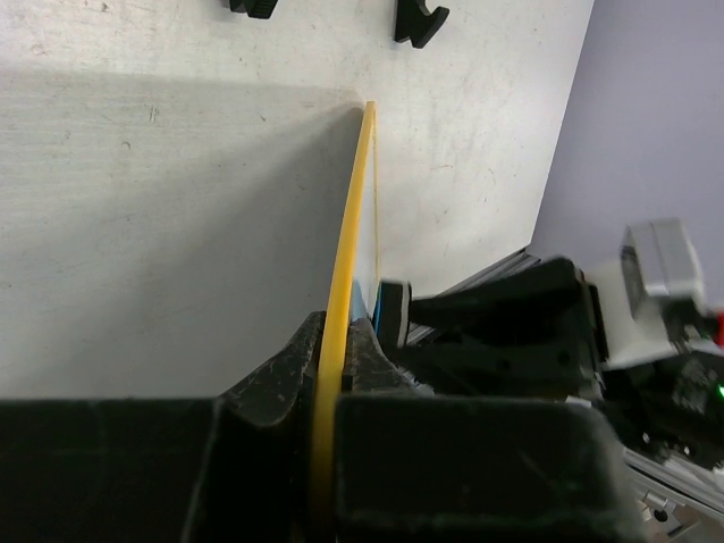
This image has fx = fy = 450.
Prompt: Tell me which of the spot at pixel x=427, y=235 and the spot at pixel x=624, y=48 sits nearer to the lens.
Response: The spot at pixel x=427, y=235.

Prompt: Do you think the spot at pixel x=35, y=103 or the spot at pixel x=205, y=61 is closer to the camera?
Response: The spot at pixel x=35, y=103.

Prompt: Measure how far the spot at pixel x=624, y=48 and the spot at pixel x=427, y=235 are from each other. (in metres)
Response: 0.469 m.

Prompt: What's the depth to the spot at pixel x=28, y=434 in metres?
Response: 0.033 m.

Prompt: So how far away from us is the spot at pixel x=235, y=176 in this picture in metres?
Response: 0.259 m.

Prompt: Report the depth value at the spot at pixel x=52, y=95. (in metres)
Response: 0.177 m.

